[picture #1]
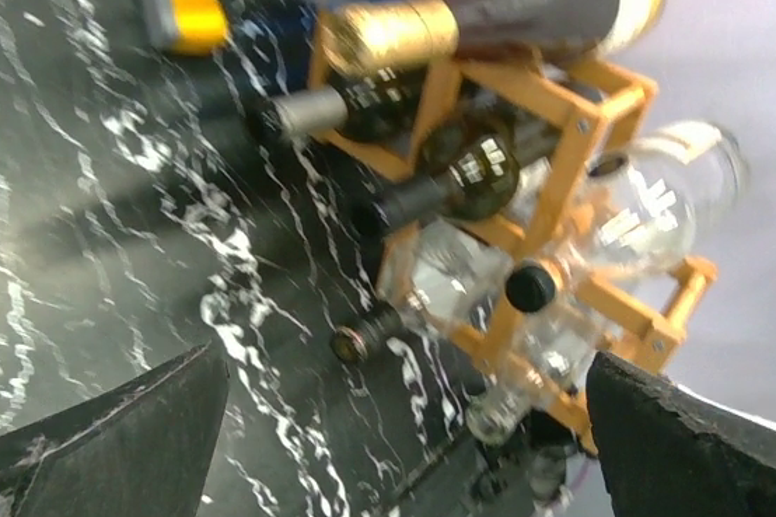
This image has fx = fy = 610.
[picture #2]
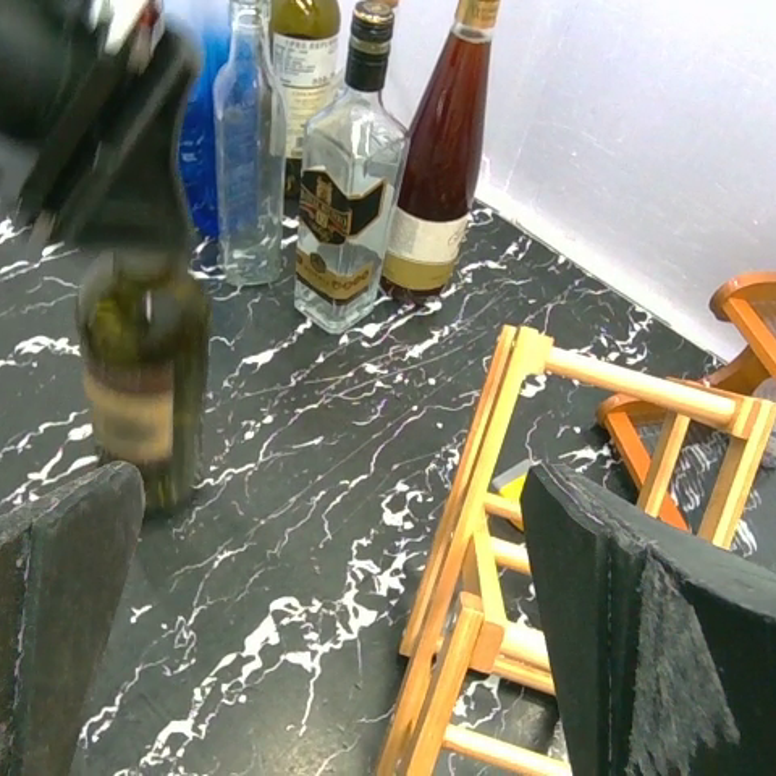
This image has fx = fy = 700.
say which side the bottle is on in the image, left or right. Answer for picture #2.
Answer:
Left.
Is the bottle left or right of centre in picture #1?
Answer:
Right.
